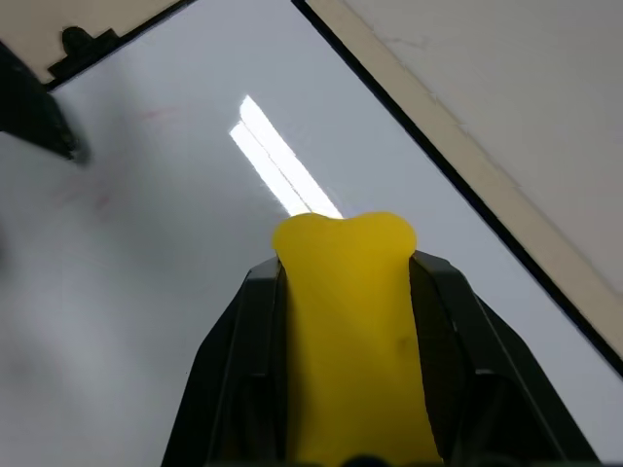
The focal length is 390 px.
Which one is more distant from the lens: the surface at (498, 267) or the surface at (356, 448)?
the surface at (498, 267)
What's the range from the camera to the eraser at pixel (350, 331)?
0.087 m
Determine the distance from the eraser at pixel (350, 331) to the surface at (498, 267).
0.063 m
Give the 3D distance separating the surface at (314, 330) and the surface at (238, 200).
0.060 m
